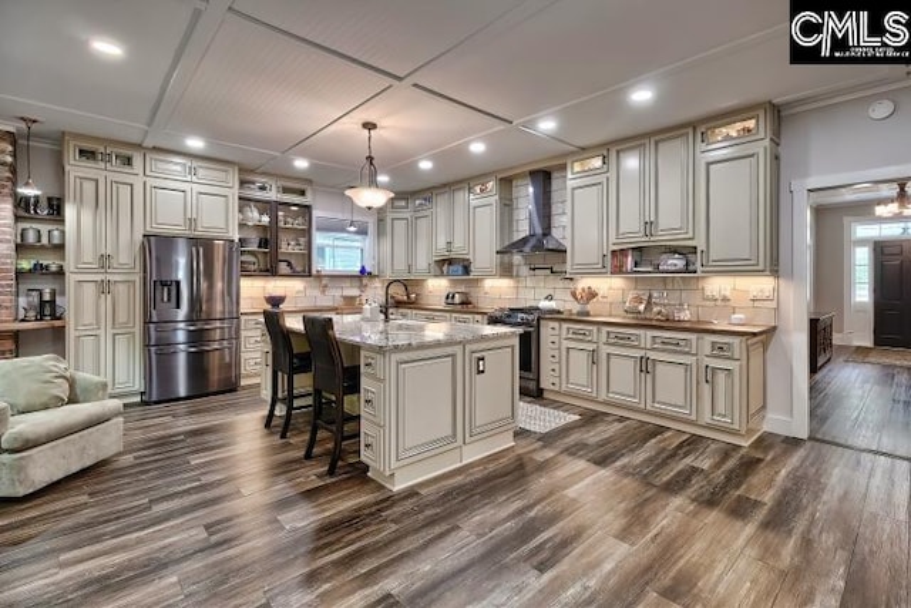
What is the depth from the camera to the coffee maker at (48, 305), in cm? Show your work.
Opposite edges: (47, 288), (47, 320)
Physical size across the view ≈ 31.4 cm
Size in pixels = 320 − 288 = 32 px
Focal length ≈ 450 px
Distance from the camera = focal length × physical size ÷ size in pixels = 450 × 31.4 ÷ 32 = 441.6 cm
